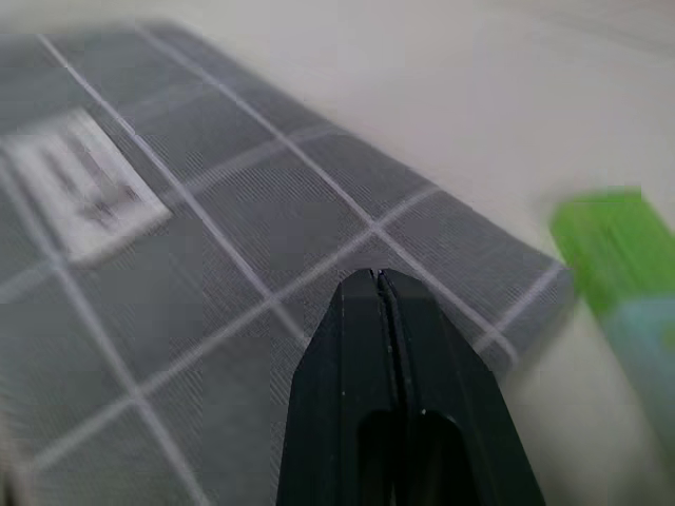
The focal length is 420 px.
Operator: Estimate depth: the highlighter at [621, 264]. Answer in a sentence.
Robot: Measured from the camera, the highlighter at [621, 264] is 10.3 centimeters away.
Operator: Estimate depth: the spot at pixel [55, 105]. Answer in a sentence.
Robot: Measured from the camera, the spot at pixel [55, 105] is 15.0 centimeters away.
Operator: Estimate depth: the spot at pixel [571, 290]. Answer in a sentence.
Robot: Measured from the camera, the spot at pixel [571, 290] is 10.6 centimeters away.
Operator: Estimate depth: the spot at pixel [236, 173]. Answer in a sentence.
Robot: Measured from the camera, the spot at pixel [236, 173] is 12.6 centimeters away.
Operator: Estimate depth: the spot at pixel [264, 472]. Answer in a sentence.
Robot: Measured from the camera, the spot at pixel [264, 472] is 7.8 centimeters away.
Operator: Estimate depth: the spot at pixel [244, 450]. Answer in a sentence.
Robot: Measured from the camera, the spot at pixel [244, 450] is 8.1 centimeters away.
